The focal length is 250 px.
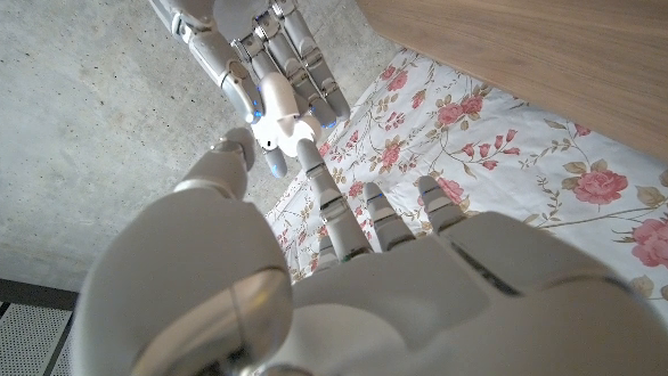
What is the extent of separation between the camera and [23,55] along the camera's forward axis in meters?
0.62

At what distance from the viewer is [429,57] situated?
0.66m

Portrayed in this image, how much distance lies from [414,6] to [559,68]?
0.992 ft

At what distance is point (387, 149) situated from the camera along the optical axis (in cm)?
67.7

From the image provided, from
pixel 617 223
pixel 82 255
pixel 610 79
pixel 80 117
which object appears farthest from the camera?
pixel 82 255

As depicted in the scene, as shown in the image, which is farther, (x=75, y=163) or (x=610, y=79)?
(x=75, y=163)

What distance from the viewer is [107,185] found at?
0.86 meters

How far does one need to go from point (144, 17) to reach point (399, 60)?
713 mm

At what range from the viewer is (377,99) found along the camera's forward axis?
76.5 centimetres

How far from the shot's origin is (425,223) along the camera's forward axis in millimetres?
507

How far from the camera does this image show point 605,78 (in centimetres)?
29.0

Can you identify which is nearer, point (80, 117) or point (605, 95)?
point (605, 95)

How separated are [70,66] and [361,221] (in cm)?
86.5

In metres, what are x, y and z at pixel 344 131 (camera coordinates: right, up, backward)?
(0.034, 0.171, -0.839)

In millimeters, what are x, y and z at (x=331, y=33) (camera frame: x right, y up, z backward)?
(-11, 463, -832)

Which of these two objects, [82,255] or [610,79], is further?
[82,255]

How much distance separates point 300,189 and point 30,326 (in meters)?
1.10

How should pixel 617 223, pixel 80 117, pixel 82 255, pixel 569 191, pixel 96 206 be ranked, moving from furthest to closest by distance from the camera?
1. pixel 82 255
2. pixel 96 206
3. pixel 80 117
4. pixel 569 191
5. pixel 617 223

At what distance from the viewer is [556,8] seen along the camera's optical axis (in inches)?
10.94

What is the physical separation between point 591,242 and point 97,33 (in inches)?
42.80

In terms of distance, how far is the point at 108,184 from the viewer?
2.805ft

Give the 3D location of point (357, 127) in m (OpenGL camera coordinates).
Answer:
(0.071, 0.173, -0.787)

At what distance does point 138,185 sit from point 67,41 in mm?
424
